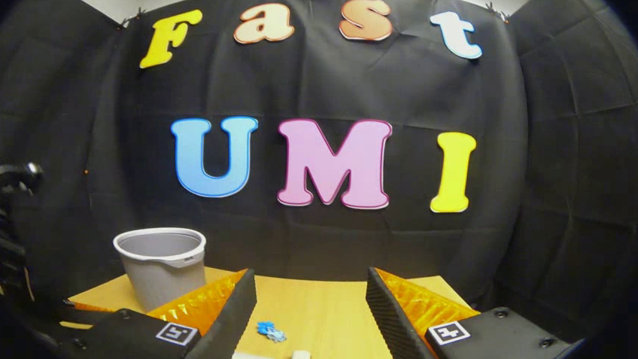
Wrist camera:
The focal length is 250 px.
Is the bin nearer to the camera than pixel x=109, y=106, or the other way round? Of pixel x=109, y=106 and the bin, the lower depth value goes to the bin.
